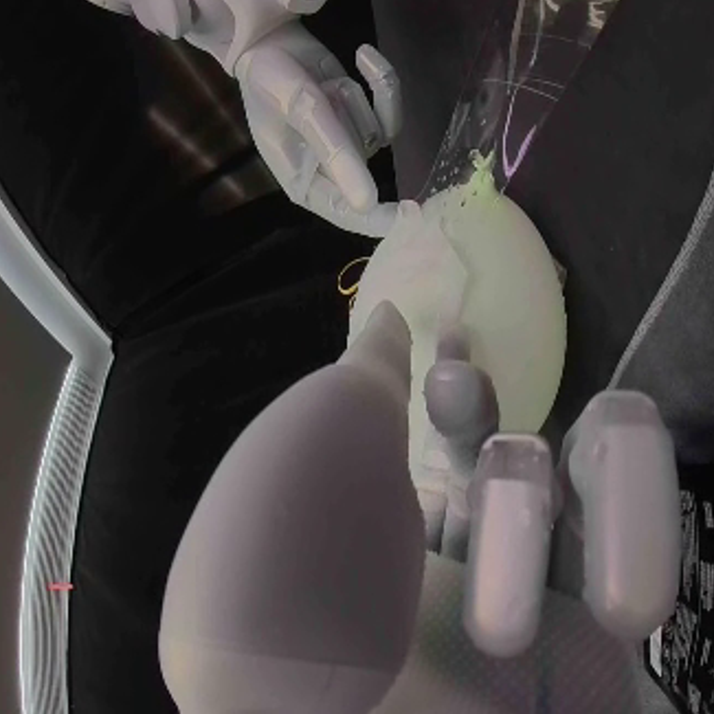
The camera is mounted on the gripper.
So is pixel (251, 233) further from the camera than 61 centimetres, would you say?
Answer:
Yes
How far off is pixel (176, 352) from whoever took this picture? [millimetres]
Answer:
About 1106 millimetres
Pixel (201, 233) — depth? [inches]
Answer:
About 44.5 inches
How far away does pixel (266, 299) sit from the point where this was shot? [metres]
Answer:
About 1.094 metres
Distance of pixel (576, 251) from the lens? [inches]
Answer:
About 6.4 inches
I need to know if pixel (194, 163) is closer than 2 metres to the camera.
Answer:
Yes
